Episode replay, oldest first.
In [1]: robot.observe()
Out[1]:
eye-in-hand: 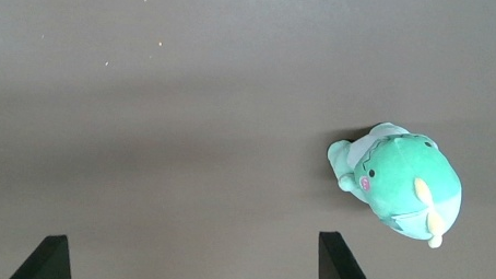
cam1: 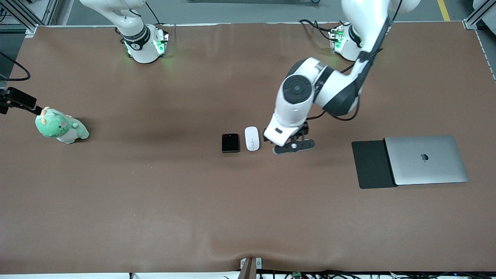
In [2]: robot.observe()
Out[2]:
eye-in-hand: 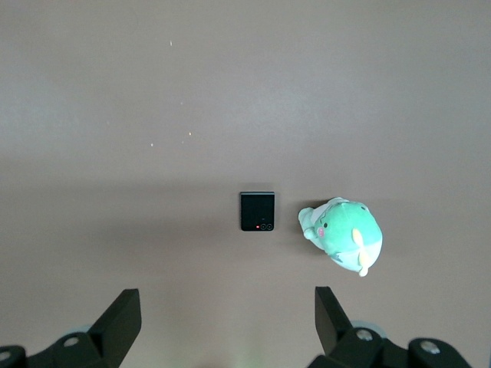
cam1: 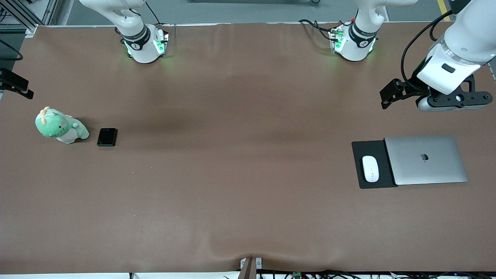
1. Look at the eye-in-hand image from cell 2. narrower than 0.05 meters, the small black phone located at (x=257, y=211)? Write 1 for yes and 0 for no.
0
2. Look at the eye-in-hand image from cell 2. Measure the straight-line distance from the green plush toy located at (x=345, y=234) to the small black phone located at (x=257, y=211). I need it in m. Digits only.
0.21
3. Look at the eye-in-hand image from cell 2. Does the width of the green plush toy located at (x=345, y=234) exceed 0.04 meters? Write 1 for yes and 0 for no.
1
